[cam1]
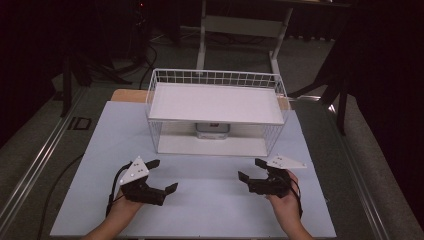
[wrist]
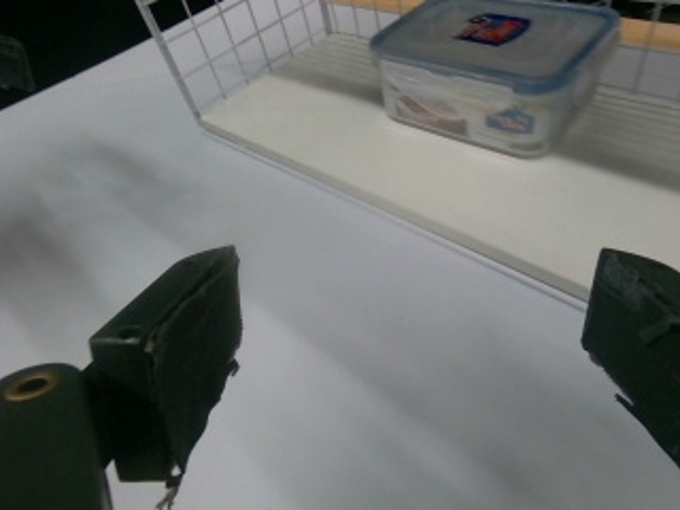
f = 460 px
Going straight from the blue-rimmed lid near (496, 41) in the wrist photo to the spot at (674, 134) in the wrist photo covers 4.4 inches.
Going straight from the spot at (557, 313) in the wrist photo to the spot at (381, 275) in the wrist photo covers 3.4 inches.
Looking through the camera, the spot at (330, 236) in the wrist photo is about 10.5 inches away.
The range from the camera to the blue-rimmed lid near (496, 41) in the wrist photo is 9.7 inches.
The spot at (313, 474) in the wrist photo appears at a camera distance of 7.1 inches.
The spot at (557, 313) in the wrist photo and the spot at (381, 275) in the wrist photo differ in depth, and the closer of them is the spot at (557, 313) in the wrist photo.
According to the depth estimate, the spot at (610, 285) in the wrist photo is 3.3 inches from the camera.
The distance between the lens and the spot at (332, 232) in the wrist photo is 10.6 inches.
